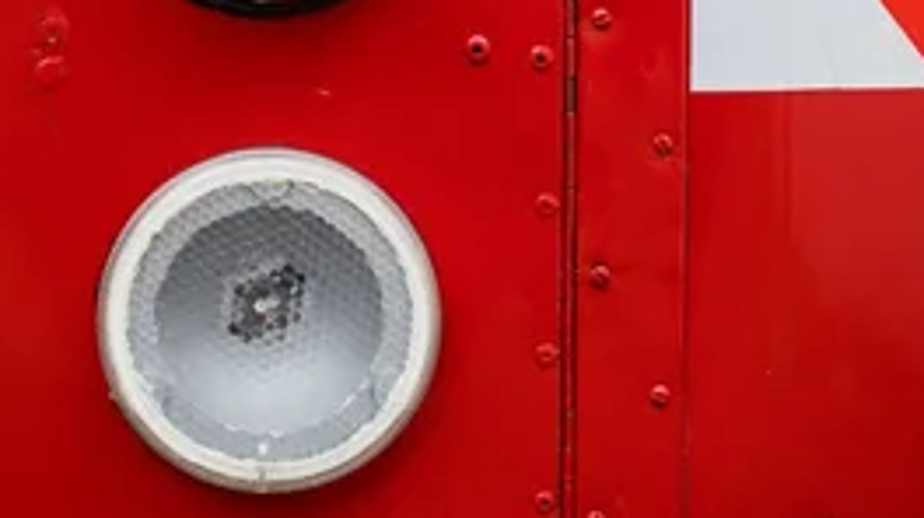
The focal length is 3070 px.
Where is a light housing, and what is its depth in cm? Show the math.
Pixel: (267, 320)
Endpoints: (169, 460), (372, 183)
Size in pixels = √((372 - 169)² + (460 - 183)²) = 343 px
True size ≈ 12.7 cm
Depth = focal length × true size / size in pixels = 3070 × 12.7 / 343 = 113.7 cm
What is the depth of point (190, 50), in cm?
113.9
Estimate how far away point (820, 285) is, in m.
1.17
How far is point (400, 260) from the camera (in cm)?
113.5
